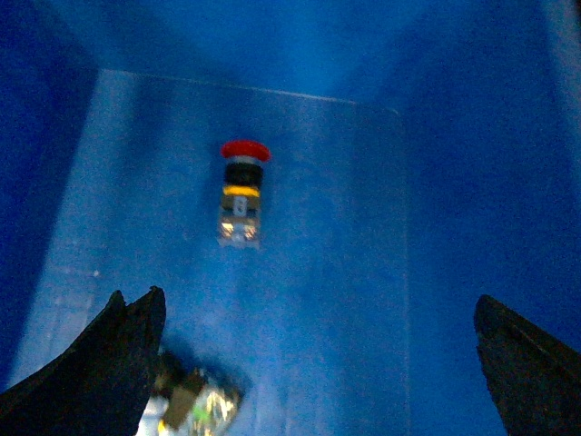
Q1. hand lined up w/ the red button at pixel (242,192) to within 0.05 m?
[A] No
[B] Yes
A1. [A] No

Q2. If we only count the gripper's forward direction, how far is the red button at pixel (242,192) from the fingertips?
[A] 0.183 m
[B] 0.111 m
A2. [A] 0.183 m

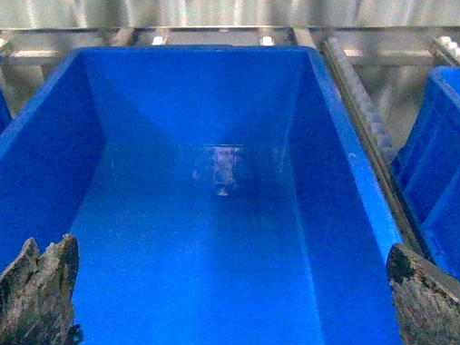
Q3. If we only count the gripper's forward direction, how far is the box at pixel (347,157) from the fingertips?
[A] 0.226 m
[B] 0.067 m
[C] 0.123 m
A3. [A] 0.226 m

